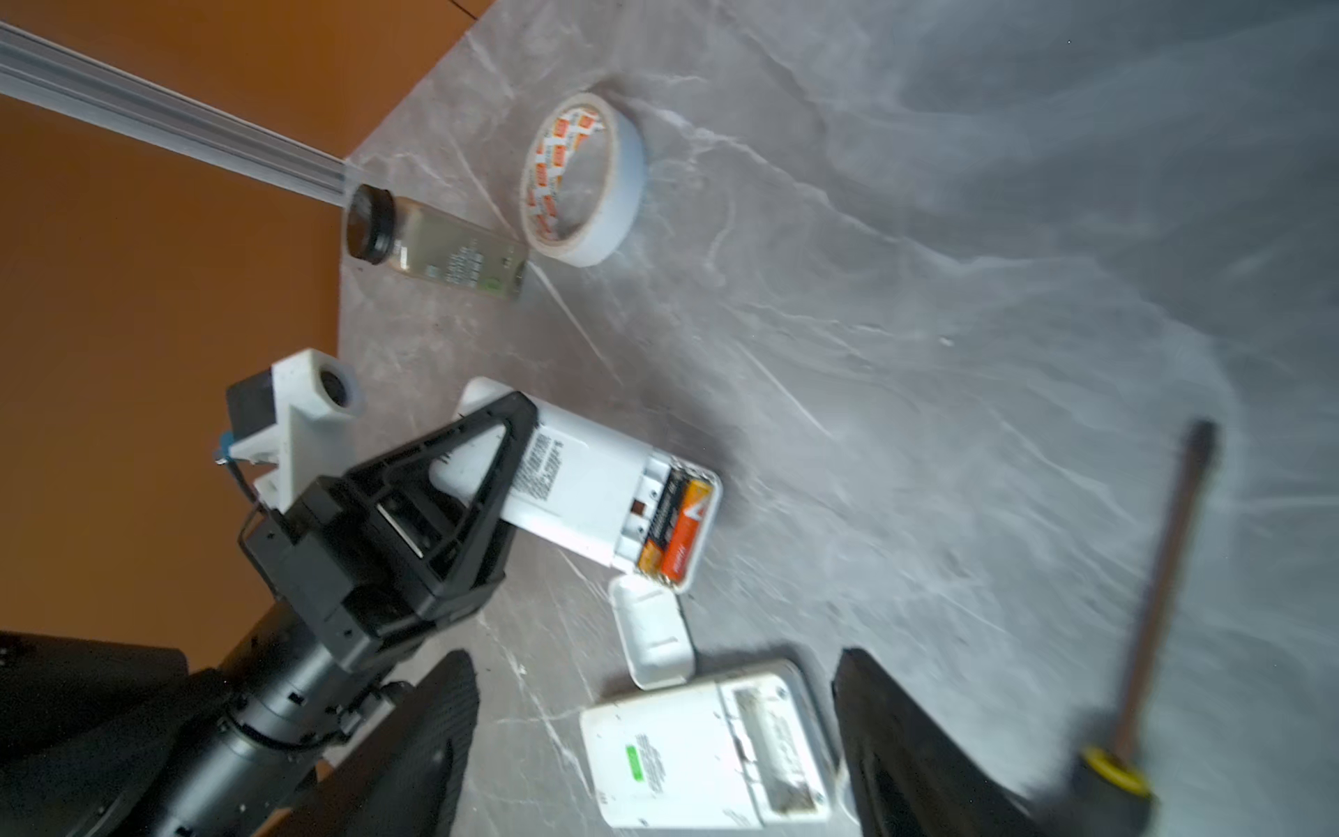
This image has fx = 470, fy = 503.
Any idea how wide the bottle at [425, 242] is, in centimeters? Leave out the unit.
4.2
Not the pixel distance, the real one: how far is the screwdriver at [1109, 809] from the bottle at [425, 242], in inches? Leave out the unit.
14.9
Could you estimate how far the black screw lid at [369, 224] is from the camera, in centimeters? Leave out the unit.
27.5
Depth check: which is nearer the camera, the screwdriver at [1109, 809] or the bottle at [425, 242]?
screwdriver
